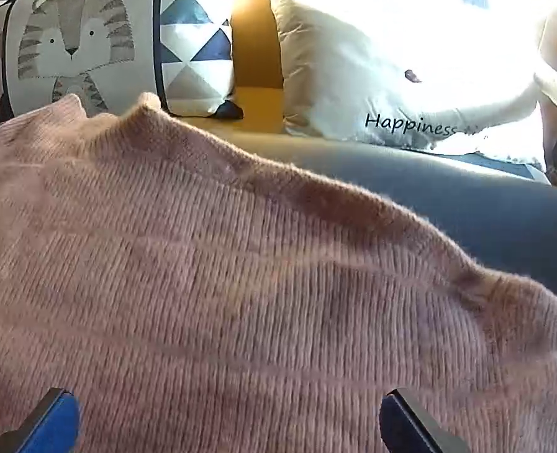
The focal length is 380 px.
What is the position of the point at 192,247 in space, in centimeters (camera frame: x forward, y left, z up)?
(16.8, 3.9, -0.9)

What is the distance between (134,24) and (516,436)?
2.305ft

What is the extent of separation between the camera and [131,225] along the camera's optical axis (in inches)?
6.98

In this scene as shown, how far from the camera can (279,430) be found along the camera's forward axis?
0.391ft

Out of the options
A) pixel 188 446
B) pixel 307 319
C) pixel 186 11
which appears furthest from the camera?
pixel 186 11

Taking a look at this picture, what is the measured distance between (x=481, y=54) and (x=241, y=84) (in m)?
0.458

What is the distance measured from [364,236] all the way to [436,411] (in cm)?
8.8

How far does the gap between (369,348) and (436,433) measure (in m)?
0.070

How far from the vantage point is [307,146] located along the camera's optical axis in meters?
0.254

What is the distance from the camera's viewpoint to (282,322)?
15.0 cm

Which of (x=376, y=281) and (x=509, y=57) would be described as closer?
(x=376, y=281)

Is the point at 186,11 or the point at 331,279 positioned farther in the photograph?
the point at 186,11

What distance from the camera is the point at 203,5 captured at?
1.884 feet

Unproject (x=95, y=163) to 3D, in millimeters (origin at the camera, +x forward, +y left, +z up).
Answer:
(215, 110, 42)

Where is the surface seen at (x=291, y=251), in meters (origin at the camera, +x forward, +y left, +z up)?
(0.173, -0.006, -0.011)

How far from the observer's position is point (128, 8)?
54.9 centimetres

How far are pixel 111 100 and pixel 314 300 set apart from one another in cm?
59.7

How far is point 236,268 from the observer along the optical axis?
6.39 inches

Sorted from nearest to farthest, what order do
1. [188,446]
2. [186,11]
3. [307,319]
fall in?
[188,446] < [307,319] < [186,11]

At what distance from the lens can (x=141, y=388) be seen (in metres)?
0.125

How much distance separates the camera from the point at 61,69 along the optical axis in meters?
0.554

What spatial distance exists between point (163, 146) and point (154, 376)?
0.132m
